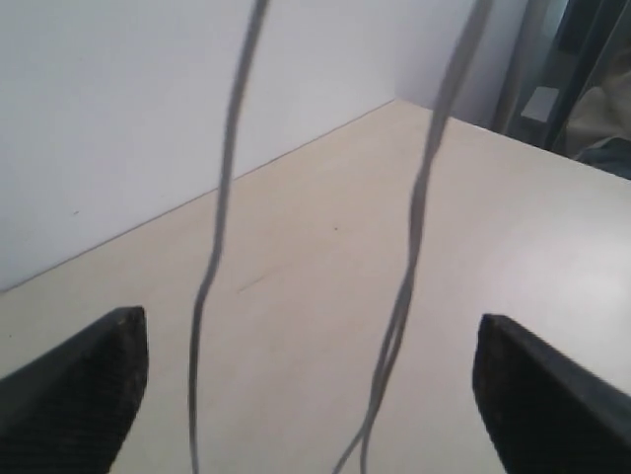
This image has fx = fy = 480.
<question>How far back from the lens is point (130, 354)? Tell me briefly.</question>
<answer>Roughly 10.8 cm.</answer>
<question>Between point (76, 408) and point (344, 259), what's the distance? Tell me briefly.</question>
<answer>Best guess: 38.8 cm.</answer>
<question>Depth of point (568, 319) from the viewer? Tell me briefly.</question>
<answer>About 41.8 cm.</answer>
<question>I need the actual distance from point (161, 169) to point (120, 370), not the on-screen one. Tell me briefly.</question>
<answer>About 39.6 cm.</answer>
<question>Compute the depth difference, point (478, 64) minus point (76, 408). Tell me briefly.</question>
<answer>Roughly 90.6 cm.</answer>
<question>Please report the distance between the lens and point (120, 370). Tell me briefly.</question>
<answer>I'd estimate 10.3 cm.</answer>
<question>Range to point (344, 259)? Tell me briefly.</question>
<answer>Close to 46.7 cm.</answer>
